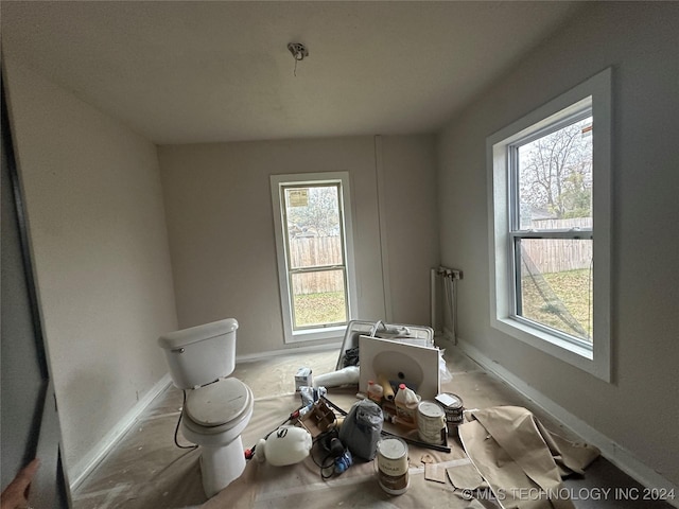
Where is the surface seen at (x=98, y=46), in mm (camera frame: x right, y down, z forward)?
(-1184, -1023, 1279)

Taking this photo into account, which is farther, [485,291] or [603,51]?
[485,291]

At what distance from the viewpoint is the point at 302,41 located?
1.35 metres

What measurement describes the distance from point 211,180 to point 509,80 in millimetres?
2588

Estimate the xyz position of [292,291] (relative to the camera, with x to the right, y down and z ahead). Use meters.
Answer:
(-0.51, 0.40, 2.82)

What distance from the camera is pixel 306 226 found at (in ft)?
9.19

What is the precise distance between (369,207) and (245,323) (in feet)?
5.85

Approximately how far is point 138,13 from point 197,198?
5.36 ft

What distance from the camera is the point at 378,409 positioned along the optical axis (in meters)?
1.43

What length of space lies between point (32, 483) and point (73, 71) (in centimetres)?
199

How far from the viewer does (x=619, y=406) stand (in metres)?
1.26

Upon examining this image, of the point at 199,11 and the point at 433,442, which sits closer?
the point at 199,11

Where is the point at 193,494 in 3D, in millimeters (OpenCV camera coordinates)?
(-723, 1190, 1292)

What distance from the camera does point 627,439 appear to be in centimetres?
123

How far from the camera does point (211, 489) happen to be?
50.6 inches

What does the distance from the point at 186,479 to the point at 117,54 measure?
2.25 meters

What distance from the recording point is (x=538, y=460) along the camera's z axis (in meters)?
1.25

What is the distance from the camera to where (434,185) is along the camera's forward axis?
2836 mm

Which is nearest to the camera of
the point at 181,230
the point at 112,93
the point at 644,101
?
the point at 644,101

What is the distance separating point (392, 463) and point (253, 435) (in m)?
0.93

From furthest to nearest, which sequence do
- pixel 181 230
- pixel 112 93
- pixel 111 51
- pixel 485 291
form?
pixel 181 230 > pixel 485 291 > pixel 112 93 > pixel 111 51

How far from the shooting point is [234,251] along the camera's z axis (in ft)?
8.73

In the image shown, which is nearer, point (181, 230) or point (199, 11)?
point (199, 11)
